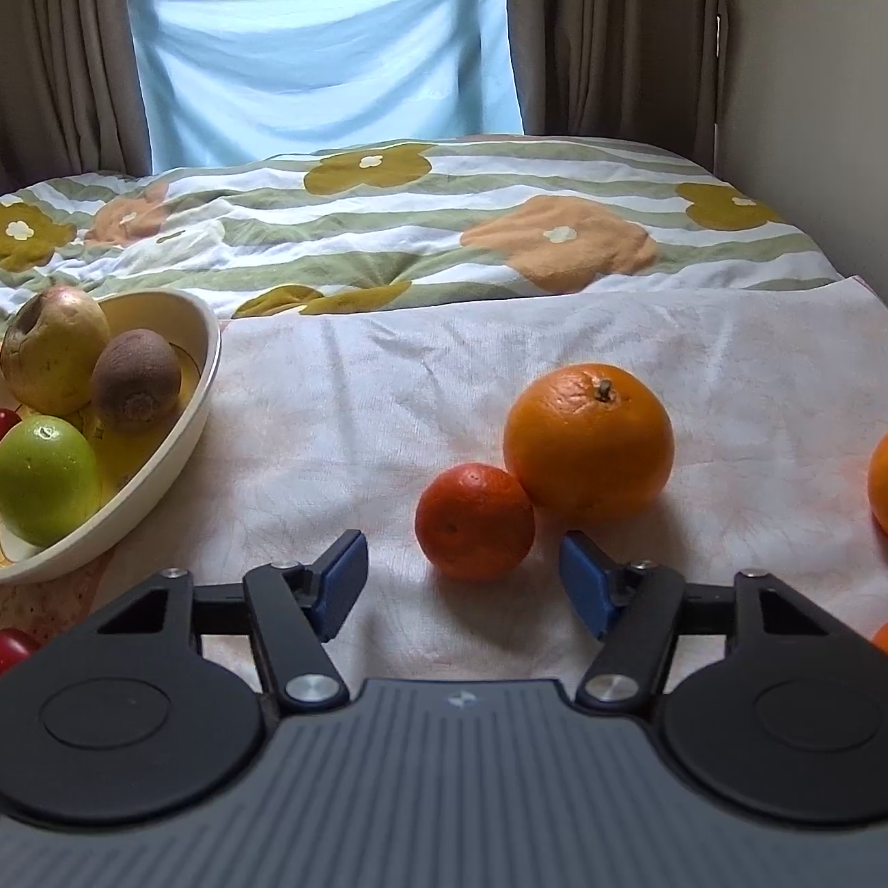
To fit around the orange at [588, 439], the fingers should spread 5.8 centimetres.
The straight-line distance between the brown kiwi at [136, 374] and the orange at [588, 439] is 19.4 centimetres.
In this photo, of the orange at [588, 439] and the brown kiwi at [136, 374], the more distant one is the brown kiwi.
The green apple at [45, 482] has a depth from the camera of 14.6 centimetres.
